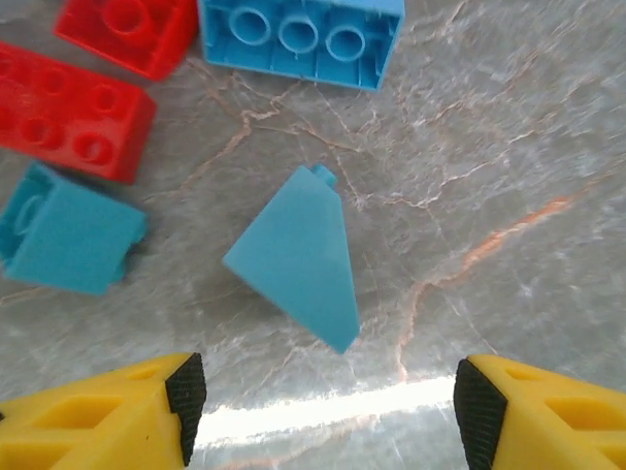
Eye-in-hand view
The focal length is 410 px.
A person facing the same way as the camera: which side of the square red brick located at (129, 17) is the teal sloped brick located at (294, 258) on for them, left or right?
right

If you scanned the image starting at its right edge, which would you reach last, the teal sloped brick located at (294, 258) or the square red brick located at (129, 17)?
the square red brick

Is the longer red brick located at (67, 110) the wrong answer to 'which is more to the left in this image, the longer red brick located at (67, 110) or the light blue brick located at (300, 27)?'
no

After flipping this image so left swaps with right, is the teal block located at (67, 227) on the left or right?
right

Hauling the light blue brick located at (300, 27) over to the teal block located at (67, 227), which side of the light blue brick located at (300, 27) is the trailing side, right or left?
right

